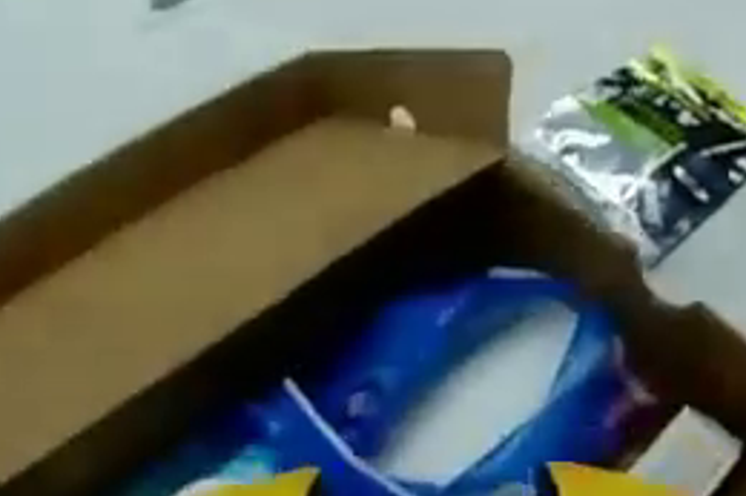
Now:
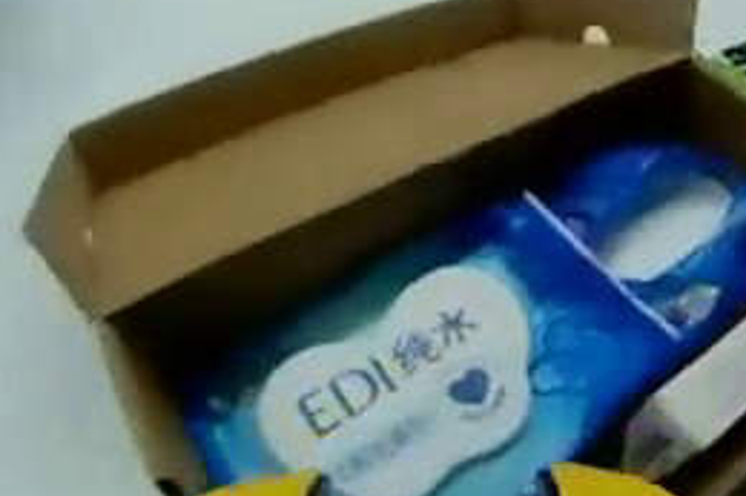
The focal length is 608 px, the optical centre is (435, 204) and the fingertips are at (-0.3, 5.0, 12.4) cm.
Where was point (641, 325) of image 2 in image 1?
out of view
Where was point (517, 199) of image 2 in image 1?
[278, 391]
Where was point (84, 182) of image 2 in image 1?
out of view
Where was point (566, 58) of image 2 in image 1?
[361, 162]
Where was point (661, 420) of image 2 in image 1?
out of view
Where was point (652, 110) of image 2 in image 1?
[467, 222]
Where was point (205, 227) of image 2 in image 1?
out of view
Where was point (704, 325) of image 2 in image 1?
out of view
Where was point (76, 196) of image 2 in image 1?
out of view
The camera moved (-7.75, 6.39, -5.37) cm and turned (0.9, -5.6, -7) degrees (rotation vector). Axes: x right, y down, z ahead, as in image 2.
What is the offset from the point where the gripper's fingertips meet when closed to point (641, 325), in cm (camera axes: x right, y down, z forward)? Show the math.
In image 1: out of view, so can't triangulate
Depth by eye ≈ 22.9 cm
Right of the camera ≈ 8.2 cm
Down from the camera ≈ 4.8 cm
From the fingertips = (right, down, depth) − fingertips = (8.2, 4.8, 22.9) − (-0.3, 5.0, 12.4) = (8.5, -0.2, 10.5) cm
Between the fingers? no
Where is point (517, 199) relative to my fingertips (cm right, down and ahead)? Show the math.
In image 1: (278, 391)
Lens distortion: small
Without the rotation = (278, 391) rotated by (-0.9, 5.6, 7) degrees = (318, 381)
Disparity in x = 318 − 517 = -199 px
Pixels from centre = 318 − 435 = -117 px
Depth = (focal length × move right − pixels from centre × move ahead) / disparity = (608 × (-7.75) − (-117) × (-5.37)) / (-199) = (-4712 − 628.29) / (-199) = -5340.29 / (-199) = 26.8 cm
Right of the camera = (x − centre x) × depth / focal length = (517 − 435) × 26.8 / 608 = 3.6 cm
Down from the camera = (y − centre y) × depth / focal length = (199 − 204) × 26.8 / 608 = -0.2 cm
From the fingertips = (right, down, depth) − fingertips = (3.6, -0.2, 26.8) − (-0.3, 5.0, 12.4) = (3.9, -5.2, 14.4) cm
Between the fingers? no
